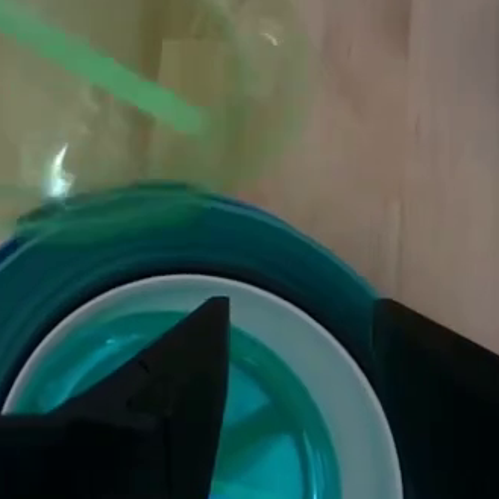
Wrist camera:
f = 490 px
To drag the white plate at pixel [343, 401] across to the blue plate at pixel [275, 249], does it go up or down in the image? Format: JSON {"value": "up"}
If the white plate at pixel [343, 401] moves right, does it get farther from the gripper? Format: JSON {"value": true}
